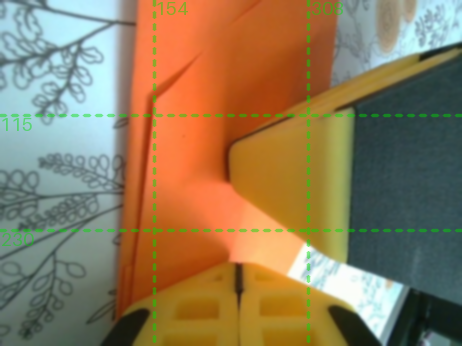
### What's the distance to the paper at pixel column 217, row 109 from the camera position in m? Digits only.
0.081

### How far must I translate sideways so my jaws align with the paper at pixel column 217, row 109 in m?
left 0.006

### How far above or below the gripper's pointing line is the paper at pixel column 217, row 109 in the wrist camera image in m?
up 0.053

